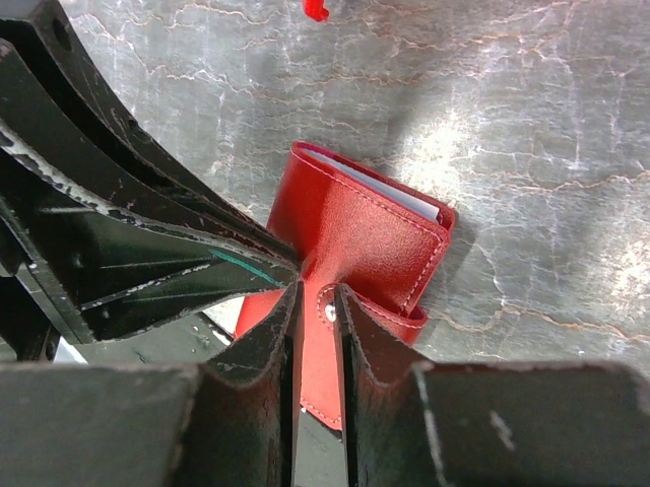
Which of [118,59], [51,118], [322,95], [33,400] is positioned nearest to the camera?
[33,400]

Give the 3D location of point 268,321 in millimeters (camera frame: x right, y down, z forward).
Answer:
(-14, 20, 106)

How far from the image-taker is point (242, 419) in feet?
0.161

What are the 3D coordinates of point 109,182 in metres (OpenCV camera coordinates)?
(-0.058, -0.017, 0.107)

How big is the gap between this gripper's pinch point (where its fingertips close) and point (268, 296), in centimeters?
4.5

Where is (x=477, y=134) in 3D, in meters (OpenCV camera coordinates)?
(0.056, -0.040, 0.142)

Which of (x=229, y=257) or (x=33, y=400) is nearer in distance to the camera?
(x=33, y=400)

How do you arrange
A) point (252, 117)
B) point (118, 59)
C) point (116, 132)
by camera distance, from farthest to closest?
point (118, 59), point (252, 117), point (116, 132)

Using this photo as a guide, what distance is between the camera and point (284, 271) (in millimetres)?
161

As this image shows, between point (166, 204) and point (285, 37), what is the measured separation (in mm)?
103

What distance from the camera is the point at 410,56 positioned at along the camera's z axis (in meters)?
0.150

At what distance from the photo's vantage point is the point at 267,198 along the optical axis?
0.199 metres

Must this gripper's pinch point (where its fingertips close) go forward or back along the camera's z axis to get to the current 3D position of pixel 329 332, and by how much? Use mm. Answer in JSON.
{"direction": "forward", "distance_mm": 23}

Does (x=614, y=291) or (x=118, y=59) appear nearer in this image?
(x=614, y=291)

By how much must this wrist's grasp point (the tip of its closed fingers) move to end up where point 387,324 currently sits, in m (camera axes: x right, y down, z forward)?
(0.027, 0.013, 0.002)

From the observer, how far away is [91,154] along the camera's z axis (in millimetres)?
105

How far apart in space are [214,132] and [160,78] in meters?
0.053

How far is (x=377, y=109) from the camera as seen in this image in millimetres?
161

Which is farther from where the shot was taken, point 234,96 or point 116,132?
point 234,96

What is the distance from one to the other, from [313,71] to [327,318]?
0.353 feet

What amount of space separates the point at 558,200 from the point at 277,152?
120 mm

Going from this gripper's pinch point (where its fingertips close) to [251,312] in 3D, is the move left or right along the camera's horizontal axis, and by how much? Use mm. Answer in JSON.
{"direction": "left", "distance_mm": 33}

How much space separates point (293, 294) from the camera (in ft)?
0.429

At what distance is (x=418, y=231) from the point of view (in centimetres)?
14.2

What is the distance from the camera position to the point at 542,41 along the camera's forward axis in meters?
0.127

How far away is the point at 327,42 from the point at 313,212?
0.239 ft

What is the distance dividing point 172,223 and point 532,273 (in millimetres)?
123
